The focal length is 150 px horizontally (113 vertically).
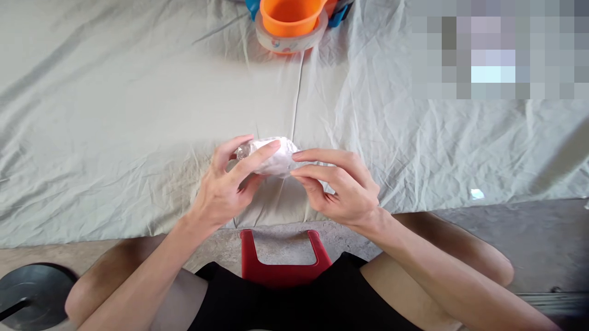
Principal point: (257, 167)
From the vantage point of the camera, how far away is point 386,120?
0.763 feet

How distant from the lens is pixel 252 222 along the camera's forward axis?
232 millimetres

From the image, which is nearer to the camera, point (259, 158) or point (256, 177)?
point (259, 158)

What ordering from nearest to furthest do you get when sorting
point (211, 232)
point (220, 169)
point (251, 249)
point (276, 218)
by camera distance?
1. point (220, 169)
2. point (211, 232)
3. point (276, 218)
4. point (251, 249)

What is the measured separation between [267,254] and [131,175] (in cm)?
78.6

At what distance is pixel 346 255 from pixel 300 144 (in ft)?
1.590

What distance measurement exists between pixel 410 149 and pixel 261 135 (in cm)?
24.1

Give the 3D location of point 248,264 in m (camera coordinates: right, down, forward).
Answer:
(-0.031, 0.446, 0.501)

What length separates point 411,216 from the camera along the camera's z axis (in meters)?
0.349

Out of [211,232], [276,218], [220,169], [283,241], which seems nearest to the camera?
[220,169]

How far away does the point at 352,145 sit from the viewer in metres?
0.231

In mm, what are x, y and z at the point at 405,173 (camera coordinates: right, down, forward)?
(234, 15, 230)

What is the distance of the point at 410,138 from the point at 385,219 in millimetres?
178

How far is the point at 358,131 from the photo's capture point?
0.232 metres

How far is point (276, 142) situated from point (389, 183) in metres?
0.221

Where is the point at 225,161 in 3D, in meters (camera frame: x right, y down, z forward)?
(-0.037, -0.007, 0.165)

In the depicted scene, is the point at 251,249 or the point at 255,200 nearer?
the point at 255,200

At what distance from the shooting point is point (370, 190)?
0.422ft

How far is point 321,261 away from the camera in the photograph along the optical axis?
0.511 meters

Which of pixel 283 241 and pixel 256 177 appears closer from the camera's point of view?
pixel 256 177

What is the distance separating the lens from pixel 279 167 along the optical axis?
17.4cm

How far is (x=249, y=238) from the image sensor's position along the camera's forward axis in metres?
0.636

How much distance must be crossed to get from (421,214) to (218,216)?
476mm
